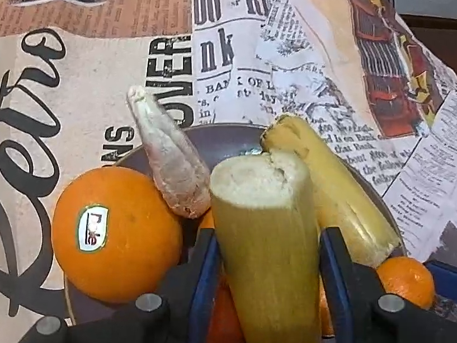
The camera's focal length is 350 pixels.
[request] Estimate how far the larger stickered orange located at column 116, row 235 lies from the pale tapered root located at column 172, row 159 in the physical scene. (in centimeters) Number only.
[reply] 4.2
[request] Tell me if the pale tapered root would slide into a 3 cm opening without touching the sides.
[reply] yes
